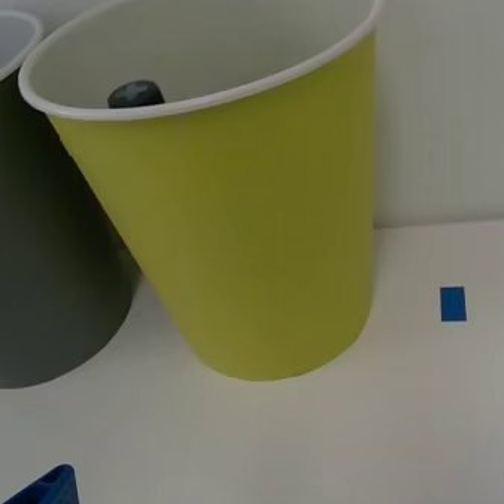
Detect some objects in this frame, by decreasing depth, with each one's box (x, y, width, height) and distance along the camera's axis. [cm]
- blue rectangular sticker: [440, 286, 27, 36]; 46.0 cm
- black cylindrical object: [107, 81, 59, 28]; 38.4 cm

